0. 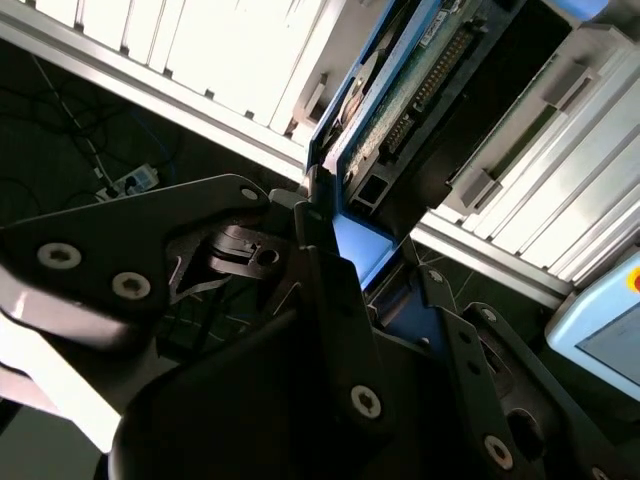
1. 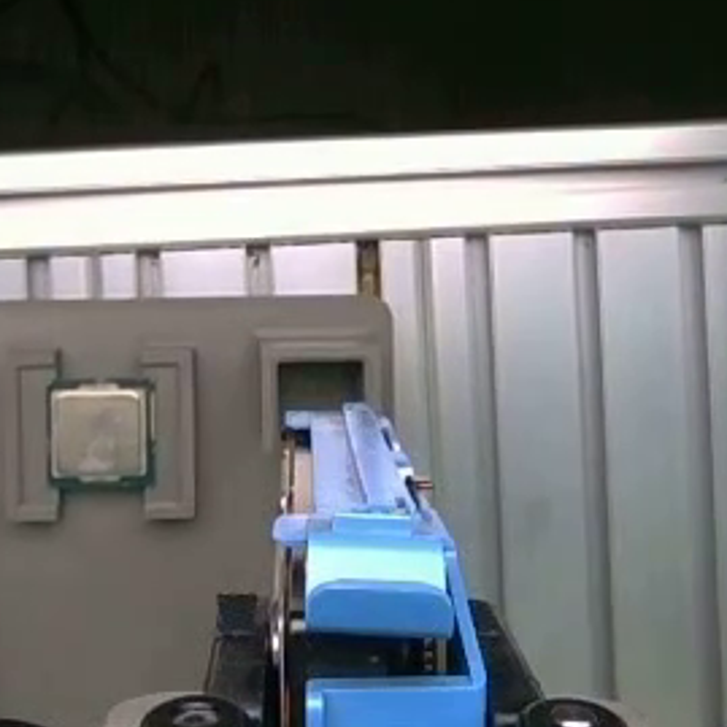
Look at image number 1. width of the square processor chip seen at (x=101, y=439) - 0.034 m
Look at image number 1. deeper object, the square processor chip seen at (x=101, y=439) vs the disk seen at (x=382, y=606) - the square processor chip
